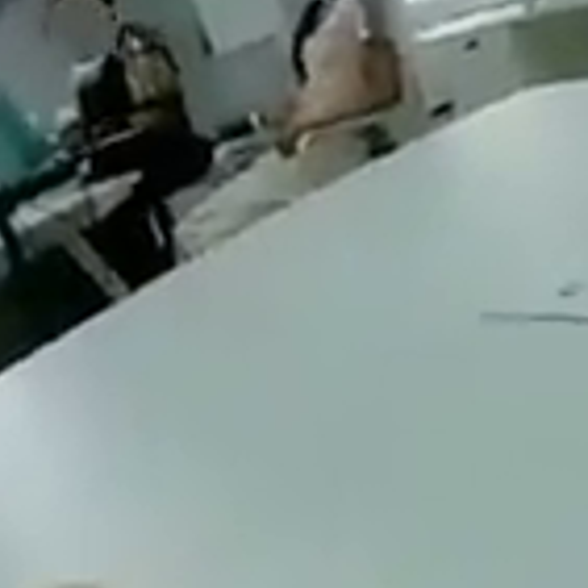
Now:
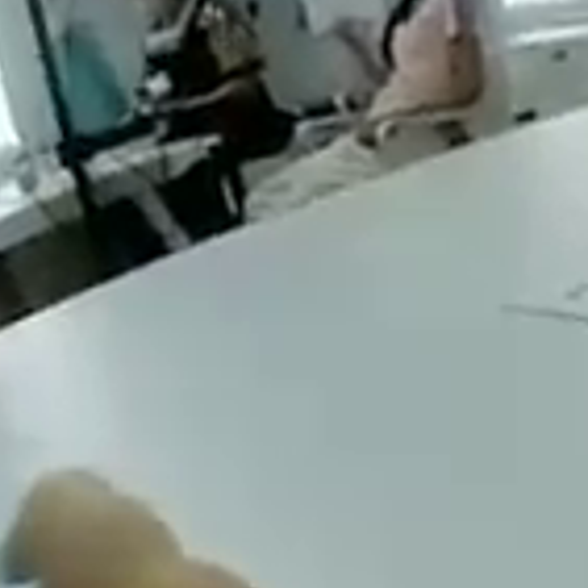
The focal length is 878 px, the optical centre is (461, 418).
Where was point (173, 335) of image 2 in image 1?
[129, 391]
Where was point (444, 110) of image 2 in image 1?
[362, 116]
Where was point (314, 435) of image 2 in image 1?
[307, 487]
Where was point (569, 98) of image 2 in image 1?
[490, 87]
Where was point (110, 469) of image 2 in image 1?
[80, 544]
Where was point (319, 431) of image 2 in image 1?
[310, 482]
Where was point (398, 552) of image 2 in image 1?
out of view
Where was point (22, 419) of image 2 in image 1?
out of view
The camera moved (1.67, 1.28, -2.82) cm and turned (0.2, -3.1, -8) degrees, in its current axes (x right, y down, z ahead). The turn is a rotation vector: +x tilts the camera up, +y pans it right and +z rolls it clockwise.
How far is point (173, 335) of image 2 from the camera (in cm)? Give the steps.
Same point in image 1: (129, 391)
Lens distortion: too large to triangulate
Depth by eye ≈ 54.5 cm
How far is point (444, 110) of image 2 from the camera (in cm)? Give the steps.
Same point in image 1: (362, 116)
Lens distortion: too large to triangulate
Depth by eye ≈ 220.4 cm
